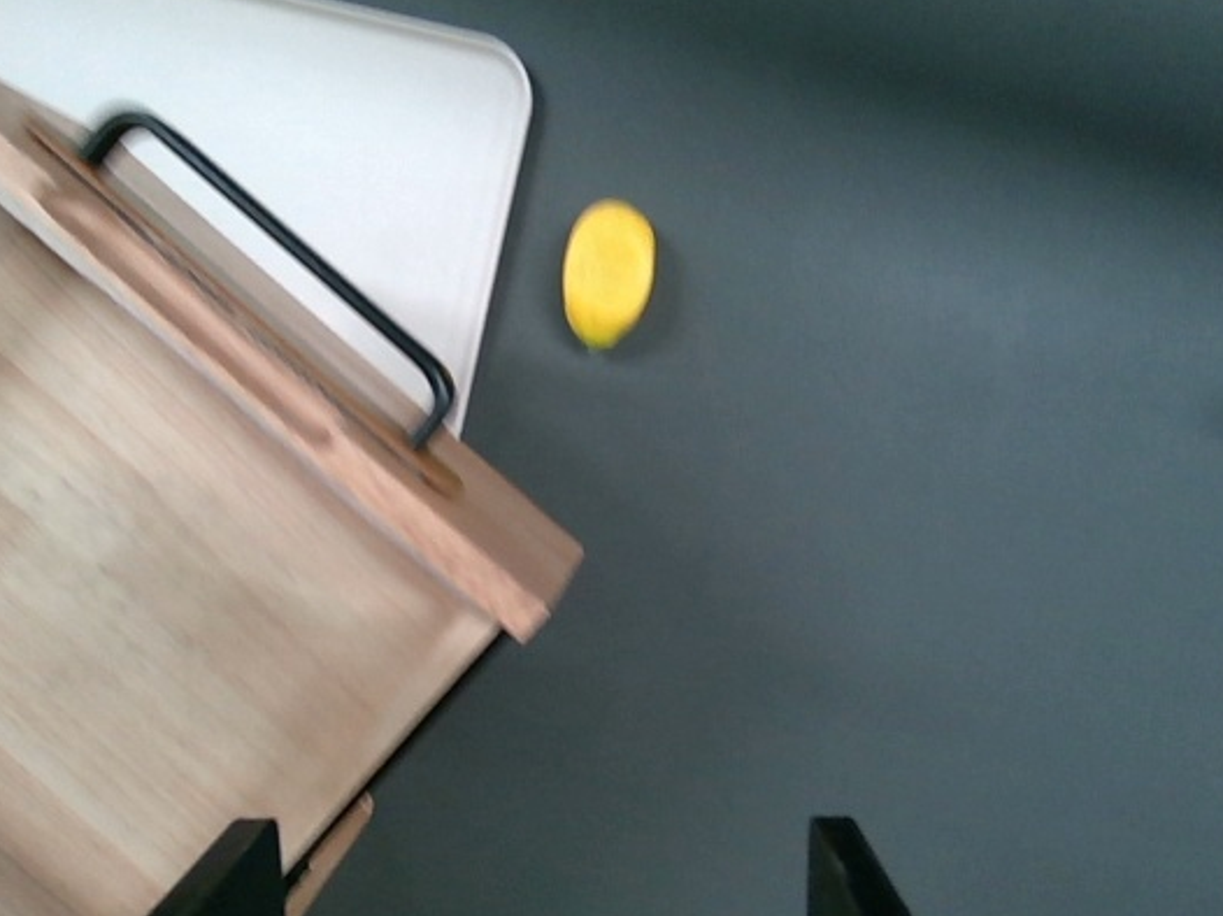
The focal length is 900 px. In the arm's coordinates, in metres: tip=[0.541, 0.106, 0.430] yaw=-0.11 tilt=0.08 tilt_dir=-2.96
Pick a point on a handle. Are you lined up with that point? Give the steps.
Handle: pixel (108, 136)
Spot straight below the gripper: (634, 505)
Offset right in the image ≈ -0.191 m
Offset up in the image ≈ 0.176 m
Image right, in the arm's axes = (cos(yaw), sin(yaw)) = (cos(-0.11), sin(-0.11)) = (0.994, -0.110)
Image up, in the arm's axes = (-sin(yaw), cos(yaw)) = (0.110, 0.994)
Move = offset right × image right + offset up × image up = -0.191 × (0.994, -0.110) + 0.176 × (0.110, 0.994) = (-0.170, 0.196) m
New position = tip + move = (0.541, 0.106) + (-0.170, 0.196) = (0.371, 0.302) m
Length of the move = √((-0.170)² + 0.196²) = 0.259 m
Lined up (within 0.02 m)? 0.259 ≥ 0.02, so no
